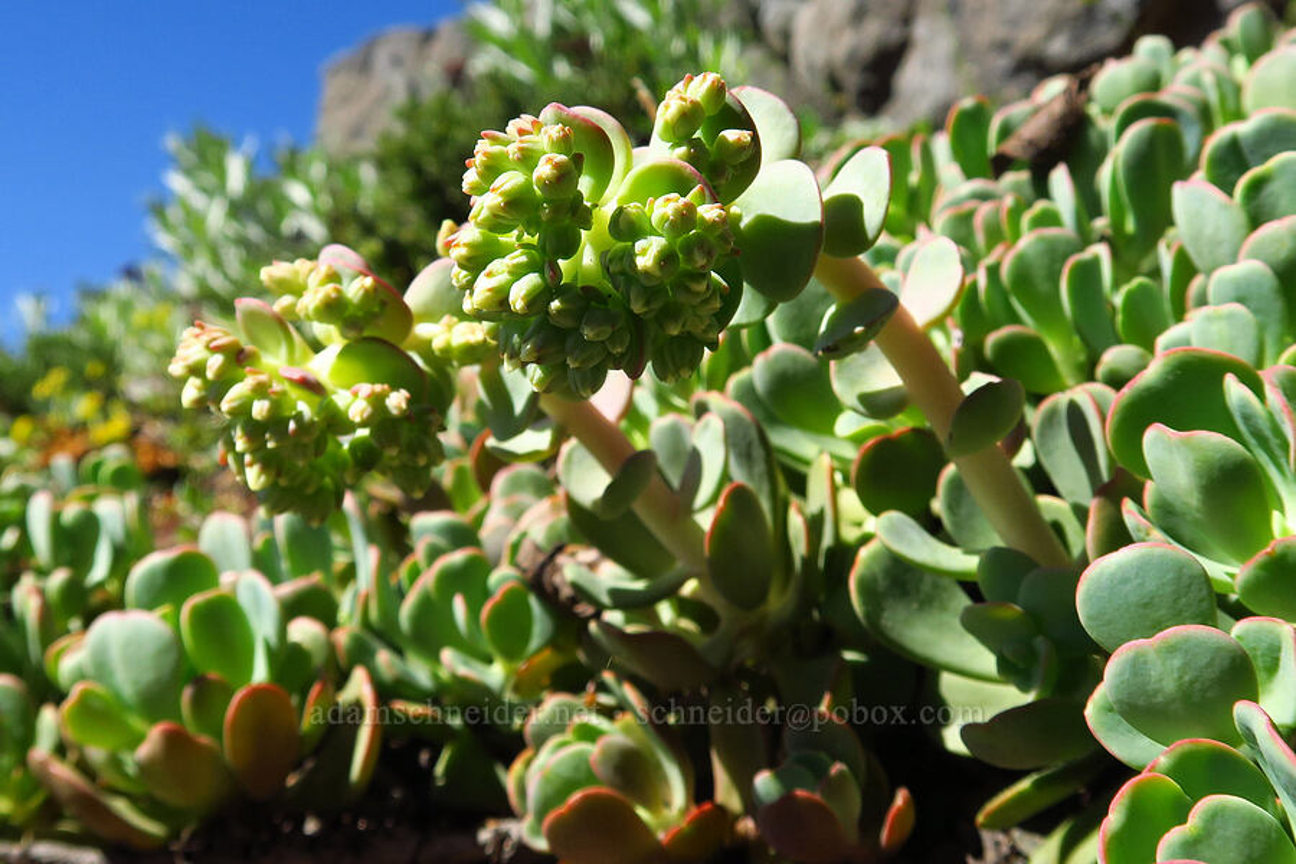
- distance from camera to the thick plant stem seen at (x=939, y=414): 231 millimeters
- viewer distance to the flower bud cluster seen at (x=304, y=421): 226 millimeters
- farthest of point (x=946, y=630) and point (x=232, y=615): Point (x=232, y=615)
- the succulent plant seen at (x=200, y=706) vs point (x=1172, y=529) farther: The succulent plant seen at (x=200, y=706)
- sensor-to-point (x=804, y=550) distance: 273 millimeters
